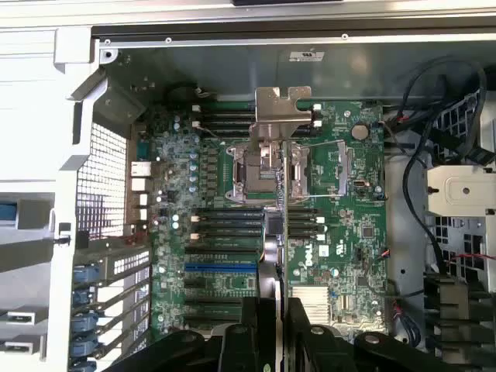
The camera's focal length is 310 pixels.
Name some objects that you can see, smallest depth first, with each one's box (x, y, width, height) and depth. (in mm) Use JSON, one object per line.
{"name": "black cable", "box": [402, 108, 44, 166], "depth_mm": 333}
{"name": "black cable", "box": [398, 315, 17, 32], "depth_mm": 341}
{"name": "black cable", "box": [402, 314, 20, 33], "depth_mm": 342}
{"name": "black cable", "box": [163, 81, 35, 21], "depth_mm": 348}
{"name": "silver heatsink", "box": [292, 286, 39, 39], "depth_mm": 354}
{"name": "green computer motherboard", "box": [145, 100, 241, 240], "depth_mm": 374}

